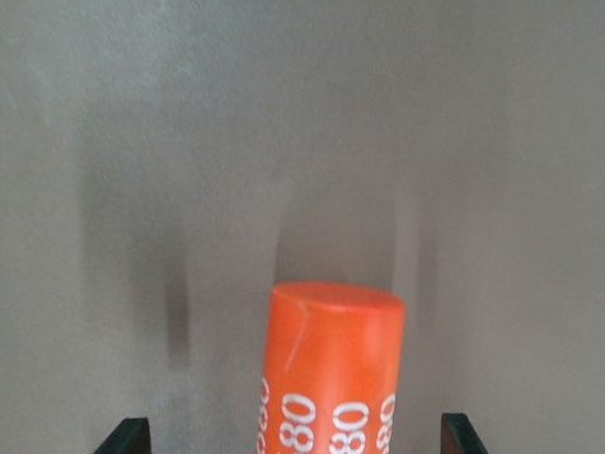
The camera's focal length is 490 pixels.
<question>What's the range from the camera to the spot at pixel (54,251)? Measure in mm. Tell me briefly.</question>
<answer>Around 175 mm.</answer>
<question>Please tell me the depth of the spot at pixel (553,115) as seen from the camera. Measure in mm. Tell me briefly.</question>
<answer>195 mm, roughly.</answer>
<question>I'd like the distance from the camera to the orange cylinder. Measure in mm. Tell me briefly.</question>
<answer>About 148 mm from the camera.</answer>
